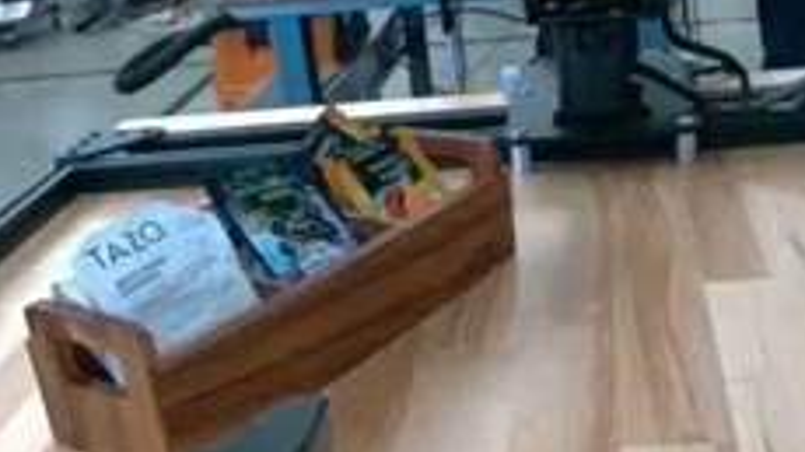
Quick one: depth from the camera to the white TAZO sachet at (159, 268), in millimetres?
458 mm
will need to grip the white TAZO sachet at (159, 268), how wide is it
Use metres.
0.062 m
